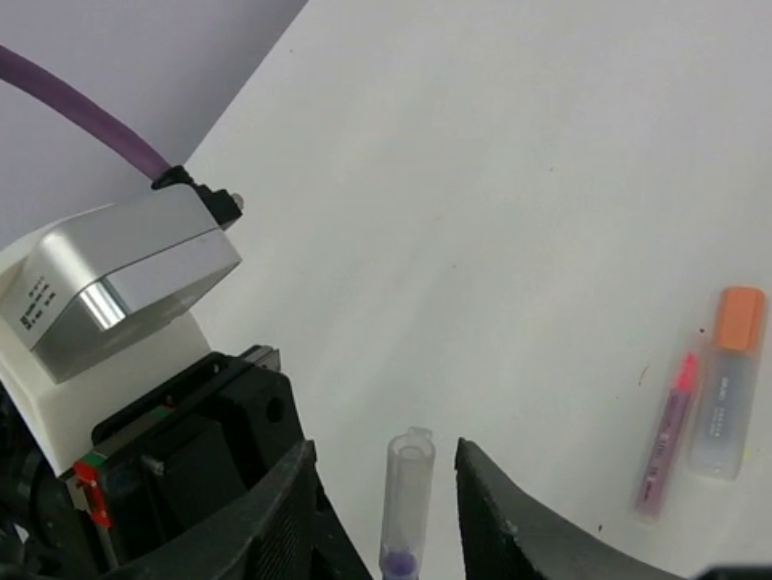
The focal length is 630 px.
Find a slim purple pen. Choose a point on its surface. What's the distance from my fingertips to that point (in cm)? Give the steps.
Where the fingertips would meet: pixel (383, 459), depth ≈ 14.9 cm
Slim purple pen: pixel (668, 437), depth ≈ 35.7 cm
Forward = object depth − fingertip depth = 35.7 − 14.9 = 20.8 cm
Right of the fingertips ≈ 16.0 cm
Down from the fingertips ≈ 1.7 cm
Total distance = √(forward² + right² + down²) = √(20.8² + 16.0² + 1.7²) = 26.3 cm
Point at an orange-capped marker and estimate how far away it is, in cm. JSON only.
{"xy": [732, 362], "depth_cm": 35.7}
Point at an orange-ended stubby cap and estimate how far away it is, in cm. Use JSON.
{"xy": [742, 304], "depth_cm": 36.6}
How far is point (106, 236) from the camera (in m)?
0.135
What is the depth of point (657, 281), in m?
0.408
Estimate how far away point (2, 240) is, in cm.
61.2
